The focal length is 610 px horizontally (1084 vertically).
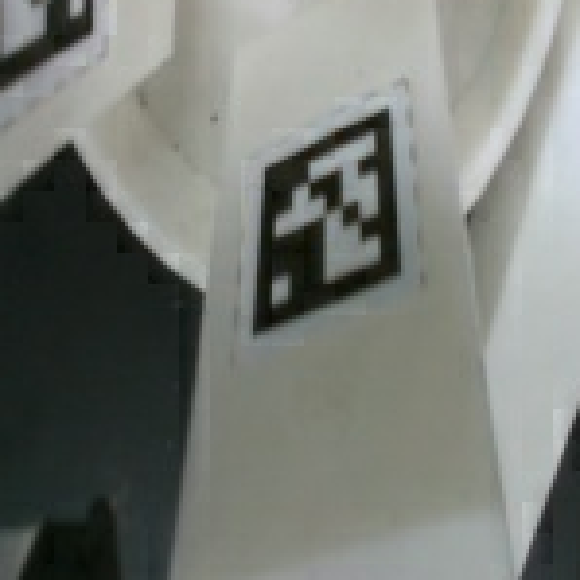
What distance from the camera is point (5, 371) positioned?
18.0 cm

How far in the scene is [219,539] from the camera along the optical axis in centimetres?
6.8

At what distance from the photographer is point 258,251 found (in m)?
0.087

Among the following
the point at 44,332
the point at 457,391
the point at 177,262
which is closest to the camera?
the point at 457,391

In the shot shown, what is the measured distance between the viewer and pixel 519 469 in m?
0.129

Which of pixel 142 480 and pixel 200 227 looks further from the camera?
pixel 142 480

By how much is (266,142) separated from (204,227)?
39 millimetres

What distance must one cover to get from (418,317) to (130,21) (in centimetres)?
5.7

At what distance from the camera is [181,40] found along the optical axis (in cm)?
13.4

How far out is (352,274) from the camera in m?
0.078

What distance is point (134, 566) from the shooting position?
19.5 centimetres

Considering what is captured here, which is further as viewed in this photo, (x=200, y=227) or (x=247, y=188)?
(x=200, y=227)

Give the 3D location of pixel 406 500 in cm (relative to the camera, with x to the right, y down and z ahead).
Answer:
(1.2, 1.2, 6.2)

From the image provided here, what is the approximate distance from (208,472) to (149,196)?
6.2 cm

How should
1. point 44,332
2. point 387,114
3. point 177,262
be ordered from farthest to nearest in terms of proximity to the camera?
point 44,332 → point 177,262 → point 387,114

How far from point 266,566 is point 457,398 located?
0.073ft

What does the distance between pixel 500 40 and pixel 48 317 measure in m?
0.125

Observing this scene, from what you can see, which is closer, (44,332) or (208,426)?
(208,426)

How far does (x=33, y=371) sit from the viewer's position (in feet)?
0.586

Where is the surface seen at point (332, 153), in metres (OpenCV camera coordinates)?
(0.006, -0.011, 0.090)

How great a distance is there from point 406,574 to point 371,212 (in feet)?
0.097

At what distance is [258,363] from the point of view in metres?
0.078

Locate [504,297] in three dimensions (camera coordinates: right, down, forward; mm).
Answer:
(42, 1, 119)
